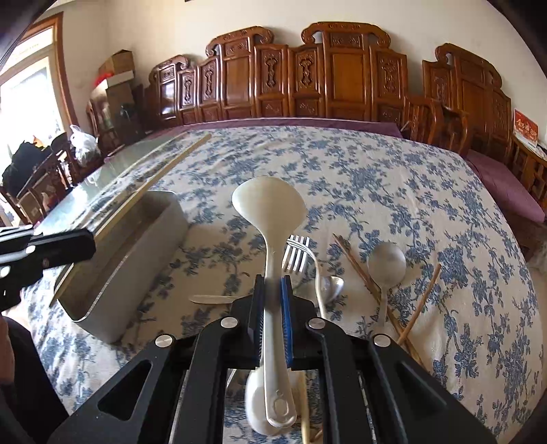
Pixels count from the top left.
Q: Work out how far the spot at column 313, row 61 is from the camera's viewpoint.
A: 91.6 cm
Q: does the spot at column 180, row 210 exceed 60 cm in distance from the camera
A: no
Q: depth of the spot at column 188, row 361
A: 6.4 cm
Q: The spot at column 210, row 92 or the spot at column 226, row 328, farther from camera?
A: the spot at column 210, row 92
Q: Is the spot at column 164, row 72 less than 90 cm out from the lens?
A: no
